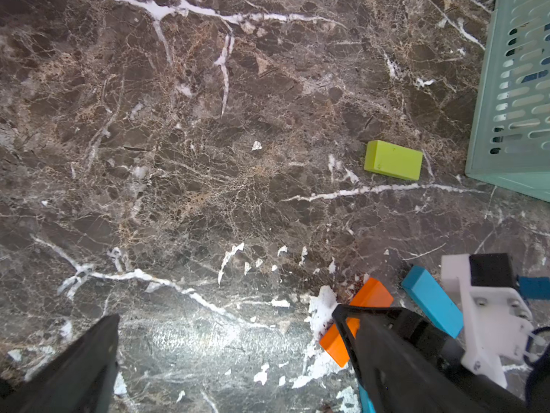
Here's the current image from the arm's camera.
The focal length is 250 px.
Along the gripper's pointing direction, the lime green block at (393, 160) lies ahead of the fingertips by nineteen centimetres.
Straight-line range from the fingertips to the orange block at (374, 295): twenty-three centimetres.
Projected onto the approach axis, the distance from the fingertips to the teal blue block at (421, 286) comes to fourteen centimetres.
To bring the tool in line with the lime green block at (393, 160), nudge it right.
Centering the tool tip on the teal blue block at (421, 286) calls for a sideways translation of twenty centimetres to the right.
